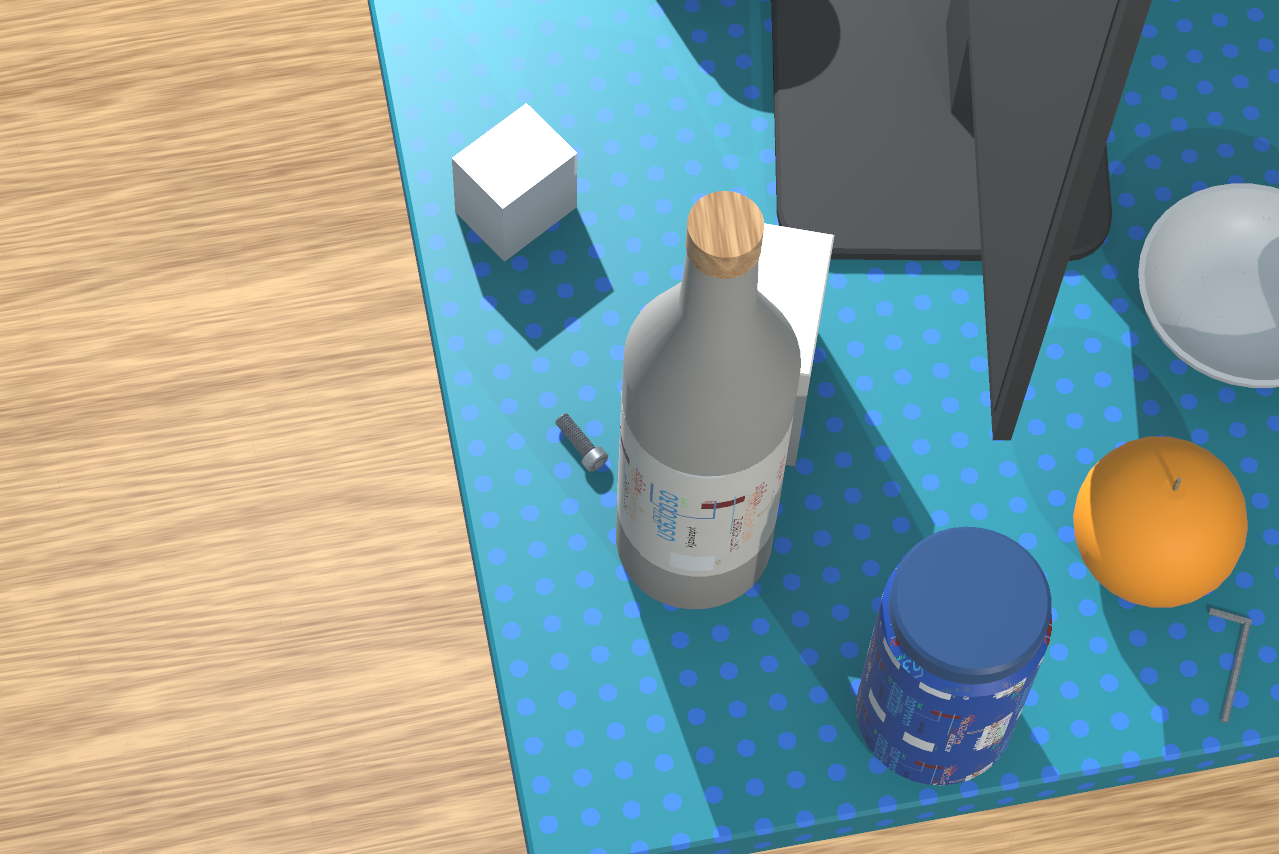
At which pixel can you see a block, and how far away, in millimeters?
(515, 182), 1436 millimeters

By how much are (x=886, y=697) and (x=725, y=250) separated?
0.259m

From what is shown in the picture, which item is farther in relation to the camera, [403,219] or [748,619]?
[403,219]

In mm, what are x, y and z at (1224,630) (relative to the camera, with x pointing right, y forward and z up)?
(279, 1399, -97)

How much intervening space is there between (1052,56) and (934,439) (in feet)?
1.128

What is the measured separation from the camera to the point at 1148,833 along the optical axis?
221.9cm

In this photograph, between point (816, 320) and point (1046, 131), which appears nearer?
point (1046, 131)

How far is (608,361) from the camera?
4.770 feet

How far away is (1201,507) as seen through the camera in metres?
1.347

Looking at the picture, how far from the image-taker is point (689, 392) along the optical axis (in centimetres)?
121.5

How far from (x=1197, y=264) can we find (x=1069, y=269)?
64 mm

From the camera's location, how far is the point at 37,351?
2374 mm

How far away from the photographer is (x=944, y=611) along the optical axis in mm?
1247

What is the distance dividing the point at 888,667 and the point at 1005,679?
53 millimetres

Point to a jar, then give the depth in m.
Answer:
(953,655), 1.238 m

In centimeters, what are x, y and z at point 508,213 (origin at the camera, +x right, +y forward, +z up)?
(-6.4, 143.8, 10.5)

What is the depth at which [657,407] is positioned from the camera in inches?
48.37

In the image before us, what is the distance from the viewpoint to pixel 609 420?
4.723 feet
